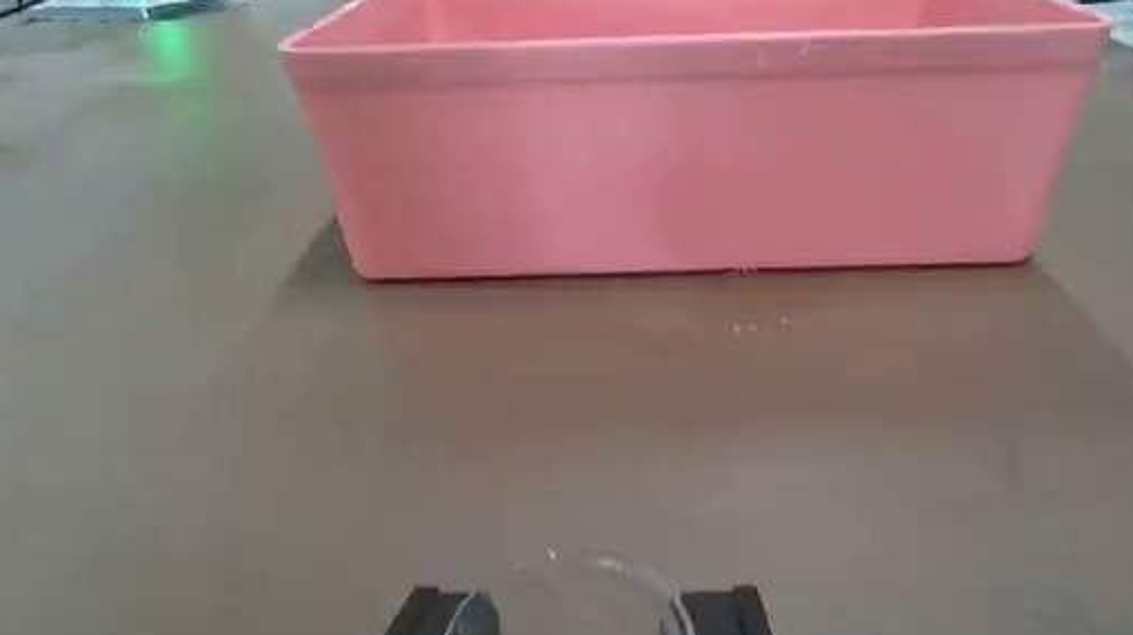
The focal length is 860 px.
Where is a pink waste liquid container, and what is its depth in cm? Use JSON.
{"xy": [689, 147], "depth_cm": 34.0}
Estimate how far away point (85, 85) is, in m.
0.717
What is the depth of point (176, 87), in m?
0.700
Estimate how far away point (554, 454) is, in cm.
27.2
